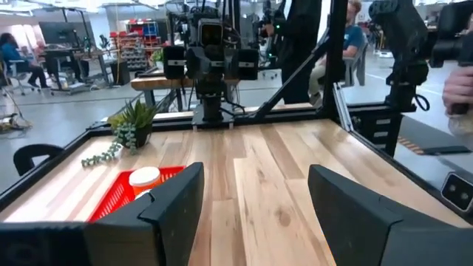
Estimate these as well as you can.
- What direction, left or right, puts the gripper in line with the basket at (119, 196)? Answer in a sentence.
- Compared with the jaws, the basket is off to the left.
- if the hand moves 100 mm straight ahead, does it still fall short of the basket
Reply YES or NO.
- YES
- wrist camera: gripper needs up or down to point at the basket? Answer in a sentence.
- Going by the hand-eye camera, the hand must shift toward the basket down.
